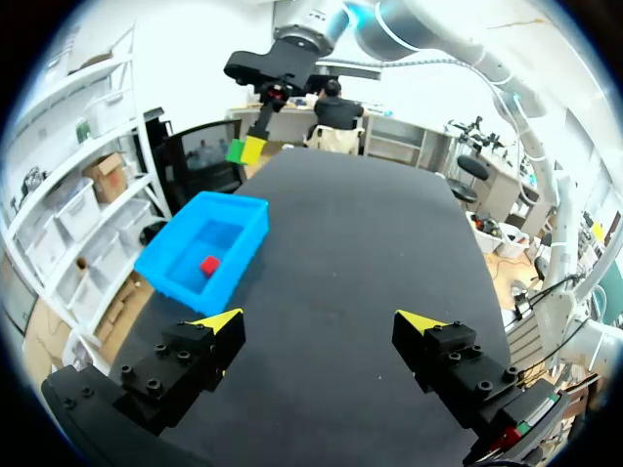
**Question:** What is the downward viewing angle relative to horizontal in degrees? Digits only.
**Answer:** 41

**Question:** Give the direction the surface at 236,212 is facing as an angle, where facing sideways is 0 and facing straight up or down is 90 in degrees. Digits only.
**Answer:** 1

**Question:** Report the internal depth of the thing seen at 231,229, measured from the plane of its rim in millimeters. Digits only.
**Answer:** 69

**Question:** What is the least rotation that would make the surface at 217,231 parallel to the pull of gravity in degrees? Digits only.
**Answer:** 89

